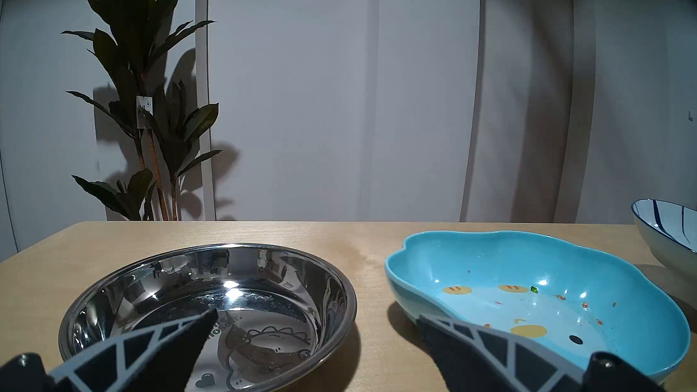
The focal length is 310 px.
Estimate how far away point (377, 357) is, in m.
0.213
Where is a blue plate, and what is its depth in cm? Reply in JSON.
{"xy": [581, 300], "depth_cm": 25.4}
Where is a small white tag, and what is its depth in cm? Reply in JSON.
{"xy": [142, 101], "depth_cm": 114.0}
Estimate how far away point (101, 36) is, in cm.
94.4
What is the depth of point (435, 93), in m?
1.408
